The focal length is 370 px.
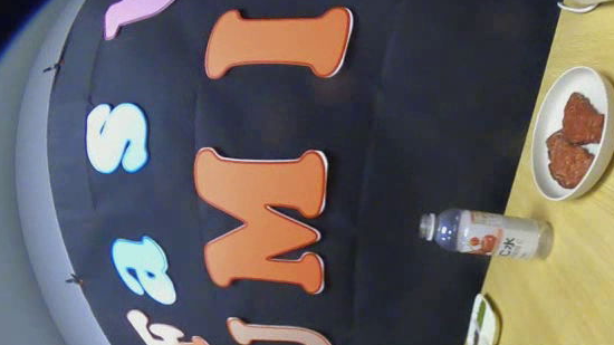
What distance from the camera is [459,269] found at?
71.3 centimetres

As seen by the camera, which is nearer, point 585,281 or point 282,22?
point 585,281

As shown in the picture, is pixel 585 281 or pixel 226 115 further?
pixel 226 115

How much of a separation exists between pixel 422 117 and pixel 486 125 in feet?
0.400

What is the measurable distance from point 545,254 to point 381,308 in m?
0.485

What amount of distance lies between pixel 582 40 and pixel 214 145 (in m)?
0.693

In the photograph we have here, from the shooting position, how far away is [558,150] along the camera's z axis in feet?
1.303

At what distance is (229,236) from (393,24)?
0.589 metres

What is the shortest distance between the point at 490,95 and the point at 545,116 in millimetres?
169

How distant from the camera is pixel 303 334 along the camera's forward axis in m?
0.824

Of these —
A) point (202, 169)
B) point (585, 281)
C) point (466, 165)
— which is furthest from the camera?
point (202, 169)

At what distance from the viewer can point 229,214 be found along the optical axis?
0.784 m

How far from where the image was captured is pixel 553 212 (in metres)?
0.410

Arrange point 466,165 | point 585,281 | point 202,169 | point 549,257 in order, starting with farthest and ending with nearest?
point 202,169 > point 466,165 > point 549,257 > point 585,281

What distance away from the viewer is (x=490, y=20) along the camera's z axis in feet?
1.817

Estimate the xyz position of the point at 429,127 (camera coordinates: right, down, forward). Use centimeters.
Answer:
(22.0, -9.9, 64.5)

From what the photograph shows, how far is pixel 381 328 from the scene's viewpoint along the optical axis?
79.7 centimetres

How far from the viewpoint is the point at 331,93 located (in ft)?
2.202

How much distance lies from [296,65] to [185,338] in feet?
2.631

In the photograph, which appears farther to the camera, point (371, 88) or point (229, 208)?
point (229, 208)

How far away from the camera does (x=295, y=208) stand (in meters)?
0.750

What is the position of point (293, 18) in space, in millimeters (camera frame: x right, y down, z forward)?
(-63, -340, 646)

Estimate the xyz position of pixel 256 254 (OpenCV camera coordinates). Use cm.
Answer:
(-12.2, 19.8, 79.9)
